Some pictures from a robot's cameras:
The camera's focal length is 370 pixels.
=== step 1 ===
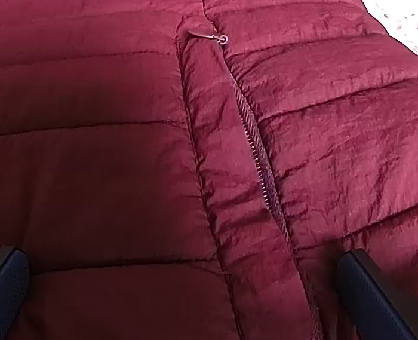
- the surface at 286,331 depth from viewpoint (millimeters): 98
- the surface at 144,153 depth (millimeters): 127
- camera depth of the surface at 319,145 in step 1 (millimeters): 131
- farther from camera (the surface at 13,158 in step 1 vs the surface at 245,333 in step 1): surface at 13,158 in step 1
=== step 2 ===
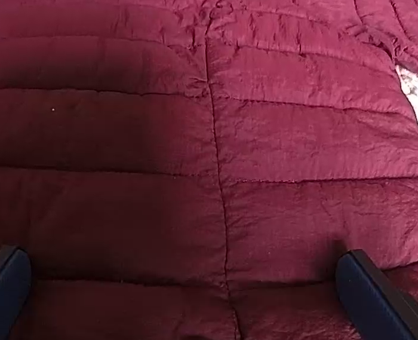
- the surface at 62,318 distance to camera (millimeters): 92
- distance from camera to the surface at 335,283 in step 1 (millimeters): 110
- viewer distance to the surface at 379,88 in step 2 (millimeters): 166
